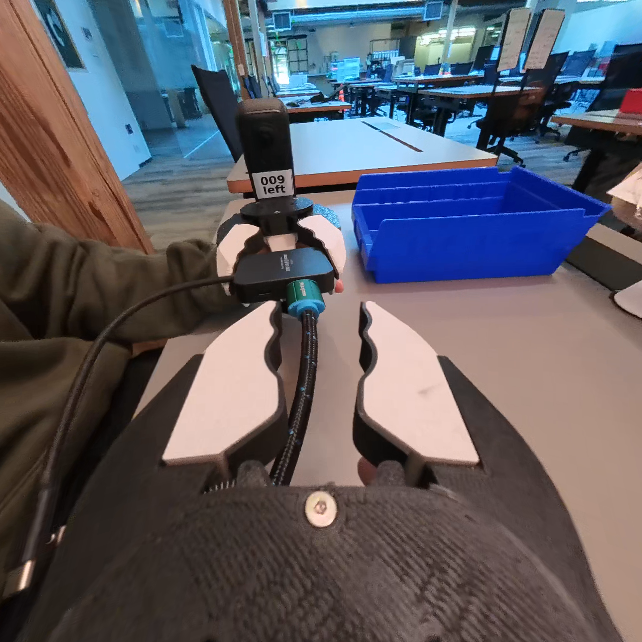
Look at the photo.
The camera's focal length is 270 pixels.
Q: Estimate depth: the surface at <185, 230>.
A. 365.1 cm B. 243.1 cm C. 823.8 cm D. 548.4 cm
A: B
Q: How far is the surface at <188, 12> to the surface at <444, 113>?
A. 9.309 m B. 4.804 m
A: B
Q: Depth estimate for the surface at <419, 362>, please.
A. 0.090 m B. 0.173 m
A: A
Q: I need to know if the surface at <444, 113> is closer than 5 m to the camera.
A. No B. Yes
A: B
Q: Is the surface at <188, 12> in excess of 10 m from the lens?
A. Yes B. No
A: B
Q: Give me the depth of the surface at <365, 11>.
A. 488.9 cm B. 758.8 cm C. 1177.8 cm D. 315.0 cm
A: A
